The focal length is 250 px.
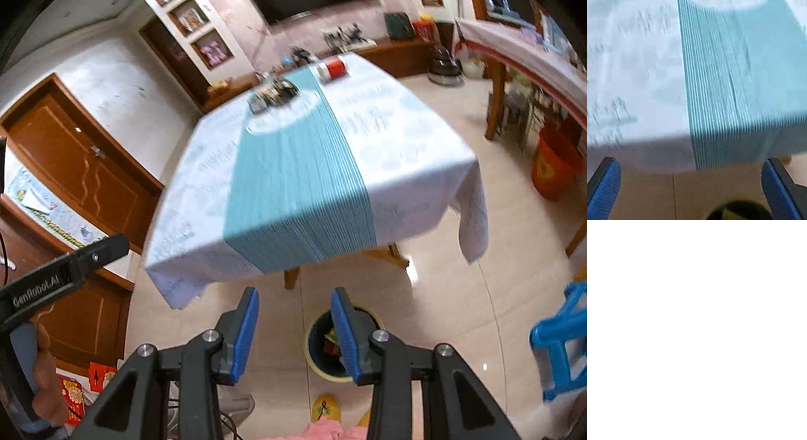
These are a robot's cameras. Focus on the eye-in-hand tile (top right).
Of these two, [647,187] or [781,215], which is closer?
[781,215]

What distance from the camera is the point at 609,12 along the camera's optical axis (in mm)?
497

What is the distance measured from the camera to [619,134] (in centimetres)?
34.5

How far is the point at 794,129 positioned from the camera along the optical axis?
13.98 inches

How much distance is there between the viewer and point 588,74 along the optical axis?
0.41 metres

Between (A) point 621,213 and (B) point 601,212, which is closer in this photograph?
(B) point 601,212

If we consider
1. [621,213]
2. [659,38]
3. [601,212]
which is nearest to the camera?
[601,212]

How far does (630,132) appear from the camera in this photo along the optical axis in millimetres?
344

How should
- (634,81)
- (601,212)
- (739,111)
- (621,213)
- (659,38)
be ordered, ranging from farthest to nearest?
1. (621,213)
2. (659,38)
3. (634,81)
4. (739,111)
5. (601,212)

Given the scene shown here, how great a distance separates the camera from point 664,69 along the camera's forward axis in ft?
1.31

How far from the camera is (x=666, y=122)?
0.35m

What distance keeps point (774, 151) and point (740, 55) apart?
0.17 metres

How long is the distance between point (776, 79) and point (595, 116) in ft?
0.93

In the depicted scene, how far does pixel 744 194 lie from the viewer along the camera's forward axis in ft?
2.98

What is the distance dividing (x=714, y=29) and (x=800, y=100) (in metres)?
0.20

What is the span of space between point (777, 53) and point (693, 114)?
18.1cm

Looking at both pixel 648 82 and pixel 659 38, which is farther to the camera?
pixel 659 38

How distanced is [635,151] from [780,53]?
0.922 feet

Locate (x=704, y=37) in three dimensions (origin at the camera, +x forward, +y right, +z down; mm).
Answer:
(429, 14, -127)

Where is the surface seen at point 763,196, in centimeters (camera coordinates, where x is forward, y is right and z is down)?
(89.4, 25.5, 33.1)

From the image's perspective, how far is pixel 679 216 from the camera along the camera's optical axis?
88.4cm

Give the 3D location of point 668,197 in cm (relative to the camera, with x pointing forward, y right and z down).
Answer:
(92.3, -10.9, 34.0)

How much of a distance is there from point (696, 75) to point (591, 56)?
20.7 centimetres
